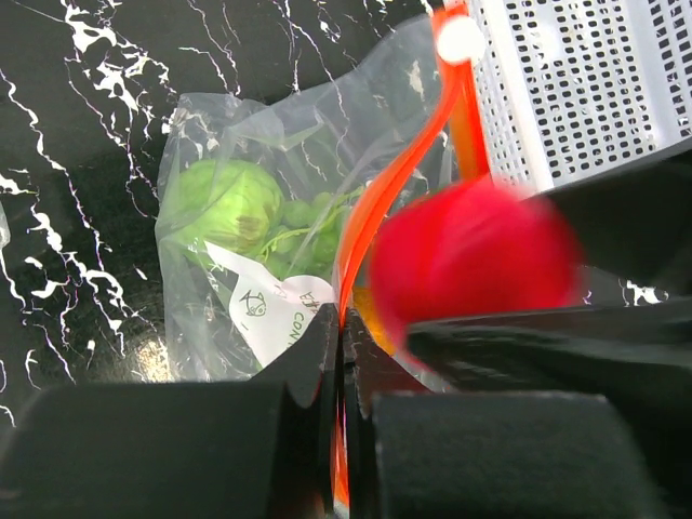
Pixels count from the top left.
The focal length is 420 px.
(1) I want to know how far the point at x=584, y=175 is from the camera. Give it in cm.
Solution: 38.2 centimeters
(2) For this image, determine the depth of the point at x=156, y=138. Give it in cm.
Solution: 30.5 centimeters
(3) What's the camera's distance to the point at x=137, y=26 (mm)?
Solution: 303 millimeters
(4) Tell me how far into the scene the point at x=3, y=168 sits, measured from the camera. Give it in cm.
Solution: 28.3 centimeters
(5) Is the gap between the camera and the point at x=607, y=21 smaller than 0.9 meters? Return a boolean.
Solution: true
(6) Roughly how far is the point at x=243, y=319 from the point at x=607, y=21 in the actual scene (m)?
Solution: 0.427 meters
